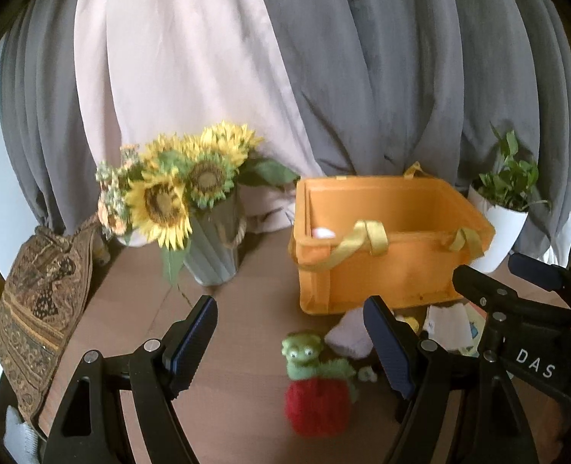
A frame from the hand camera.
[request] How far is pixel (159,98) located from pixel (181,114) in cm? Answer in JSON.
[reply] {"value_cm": 5.8}
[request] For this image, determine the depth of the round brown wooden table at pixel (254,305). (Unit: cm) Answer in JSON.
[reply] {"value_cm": 36.6}
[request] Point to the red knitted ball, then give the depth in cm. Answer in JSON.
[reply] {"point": [315, 393], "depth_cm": 19.0}
